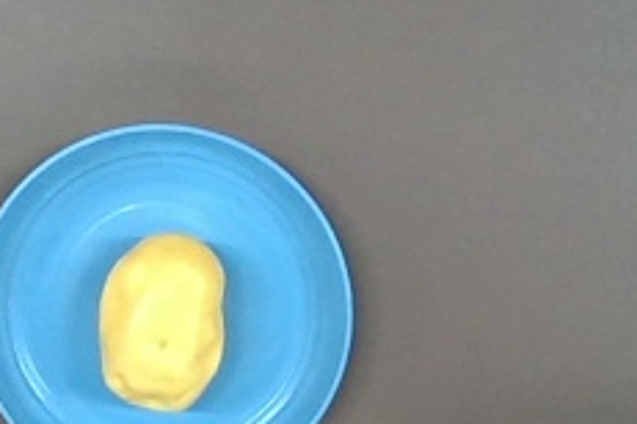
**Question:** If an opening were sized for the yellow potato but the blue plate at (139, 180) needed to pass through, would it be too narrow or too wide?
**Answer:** too narrow

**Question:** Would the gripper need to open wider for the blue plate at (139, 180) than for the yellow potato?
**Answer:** yes

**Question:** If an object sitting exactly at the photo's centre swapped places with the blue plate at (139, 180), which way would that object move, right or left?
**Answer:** left

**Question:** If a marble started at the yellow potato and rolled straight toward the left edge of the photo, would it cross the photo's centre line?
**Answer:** no

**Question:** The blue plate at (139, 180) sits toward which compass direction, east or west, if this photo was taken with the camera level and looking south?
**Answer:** east

